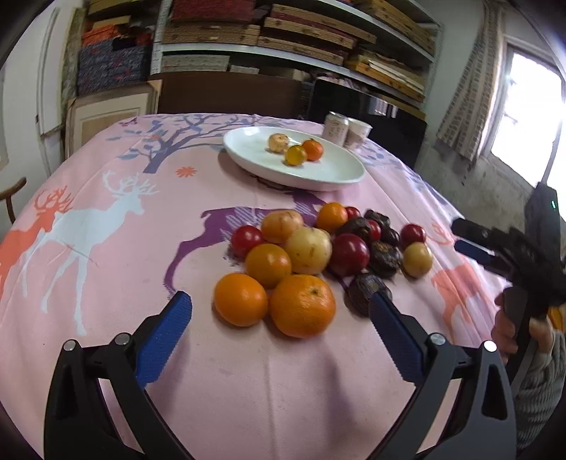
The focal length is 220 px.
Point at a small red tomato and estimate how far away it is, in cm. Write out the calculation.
Position in the image: (246, 237)
Endpoints: (232, 250), (258, 229)
Span in pixels = sqrt((258 - 232)^2 + (250 - 229)^2) = 33 px
Real span ≈ 3.0 cm
Depth = focal length * real span / span in pixels = 220 * 3.0 / 33 = 20.0 cm
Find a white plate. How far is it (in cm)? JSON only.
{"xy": [339, 170], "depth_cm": 39.4}
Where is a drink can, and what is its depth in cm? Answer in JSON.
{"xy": [336, 125], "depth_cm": 50.0}
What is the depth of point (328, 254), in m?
0.182
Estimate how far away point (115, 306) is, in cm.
12.8
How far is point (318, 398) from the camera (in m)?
0.114
